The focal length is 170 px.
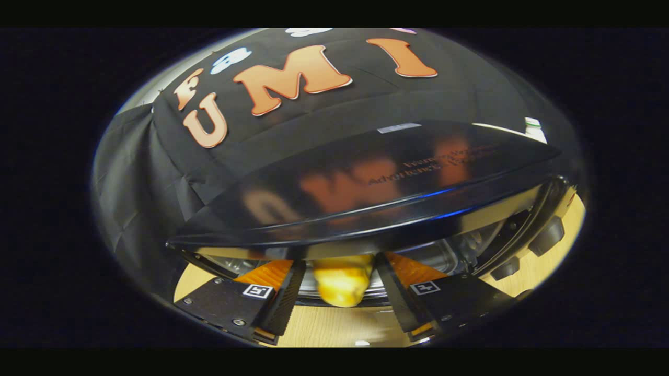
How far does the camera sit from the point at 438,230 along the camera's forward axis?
62 millimetres

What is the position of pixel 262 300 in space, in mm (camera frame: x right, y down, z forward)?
(-39, 63, 60)

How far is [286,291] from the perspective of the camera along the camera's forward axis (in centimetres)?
8.4

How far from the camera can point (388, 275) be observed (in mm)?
102

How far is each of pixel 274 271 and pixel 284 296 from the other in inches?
1.22

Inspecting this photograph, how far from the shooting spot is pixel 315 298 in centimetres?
17.5

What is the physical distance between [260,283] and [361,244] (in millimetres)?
76

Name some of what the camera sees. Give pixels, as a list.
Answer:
- light wooden table (553, 260)
- black toaster oven (366, 178)

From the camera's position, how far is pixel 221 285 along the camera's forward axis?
62 millimetres

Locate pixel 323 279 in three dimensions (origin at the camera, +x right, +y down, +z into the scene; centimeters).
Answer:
(-1.4, 8.7, 12.6)

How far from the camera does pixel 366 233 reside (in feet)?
0.215

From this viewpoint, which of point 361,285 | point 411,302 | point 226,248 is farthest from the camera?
point 361,285

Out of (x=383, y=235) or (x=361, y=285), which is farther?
(x=361, y=285)

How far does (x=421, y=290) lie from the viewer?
66mm

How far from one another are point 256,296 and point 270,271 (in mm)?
42

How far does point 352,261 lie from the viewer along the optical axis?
0.126 meters

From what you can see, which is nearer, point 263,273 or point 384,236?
point 384,236

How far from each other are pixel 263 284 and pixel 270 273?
1.7cm
